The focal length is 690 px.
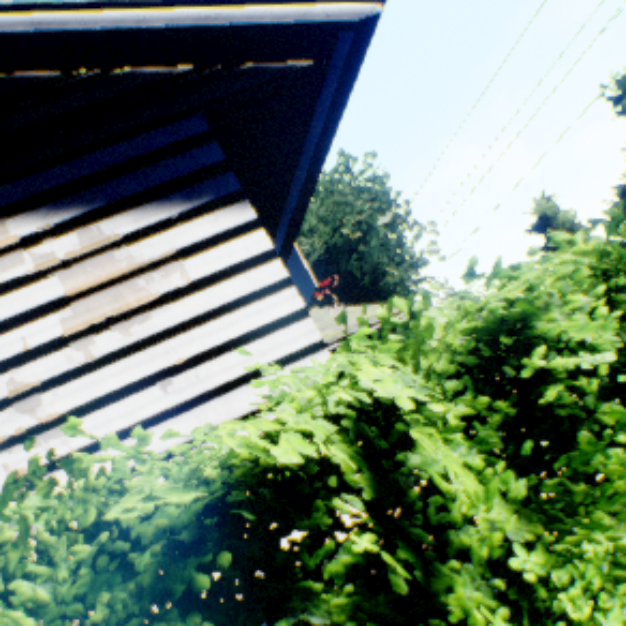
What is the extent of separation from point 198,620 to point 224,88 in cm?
382

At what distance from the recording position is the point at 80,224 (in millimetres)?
4348

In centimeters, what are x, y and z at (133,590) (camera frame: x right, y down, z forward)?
(-59, 91, 212)

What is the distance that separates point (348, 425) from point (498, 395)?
0.65m

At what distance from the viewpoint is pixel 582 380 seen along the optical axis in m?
2.79

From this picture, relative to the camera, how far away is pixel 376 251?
28826 mm

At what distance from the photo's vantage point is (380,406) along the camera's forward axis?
2.75 metres

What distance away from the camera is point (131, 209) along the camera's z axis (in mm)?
4457

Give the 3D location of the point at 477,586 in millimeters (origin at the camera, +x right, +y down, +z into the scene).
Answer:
(552, 945, 2366)

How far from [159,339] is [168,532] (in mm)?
2052

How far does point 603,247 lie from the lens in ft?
9.13

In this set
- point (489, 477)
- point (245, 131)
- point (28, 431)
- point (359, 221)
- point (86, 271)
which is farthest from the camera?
point (359, 221)

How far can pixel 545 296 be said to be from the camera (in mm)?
2699

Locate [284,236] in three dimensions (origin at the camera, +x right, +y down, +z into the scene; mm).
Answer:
(-349, -787, 7421)

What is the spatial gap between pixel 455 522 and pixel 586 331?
0.80 metres

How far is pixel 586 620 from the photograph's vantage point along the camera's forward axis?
225 cm

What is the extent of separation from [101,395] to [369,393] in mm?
1910

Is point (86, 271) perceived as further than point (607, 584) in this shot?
Yes

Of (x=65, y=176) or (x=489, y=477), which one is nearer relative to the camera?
(x=489, y=477)

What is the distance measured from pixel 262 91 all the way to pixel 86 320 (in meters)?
2.11

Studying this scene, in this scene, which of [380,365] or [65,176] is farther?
[65,176]

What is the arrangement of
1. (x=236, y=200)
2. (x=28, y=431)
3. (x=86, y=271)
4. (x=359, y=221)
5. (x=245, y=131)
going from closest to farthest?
(x=28, y=431)
(x=86, y=271)
(x=236, y=200)
(x=245, y=131)
(x=359, y=221)

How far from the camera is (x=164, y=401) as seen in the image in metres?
4.05
